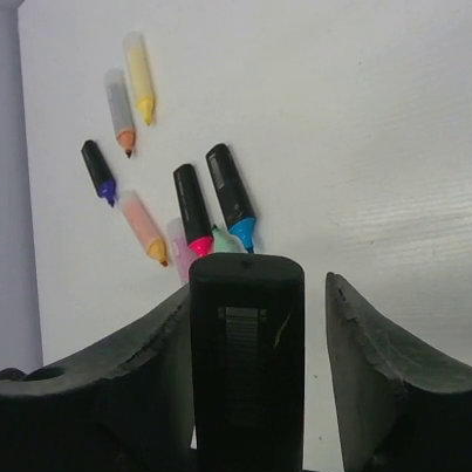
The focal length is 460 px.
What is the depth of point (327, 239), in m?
0.325
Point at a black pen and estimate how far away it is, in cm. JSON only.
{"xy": [247, 389], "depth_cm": 12.1}
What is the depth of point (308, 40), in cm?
33.3
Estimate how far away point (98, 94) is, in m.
0.538
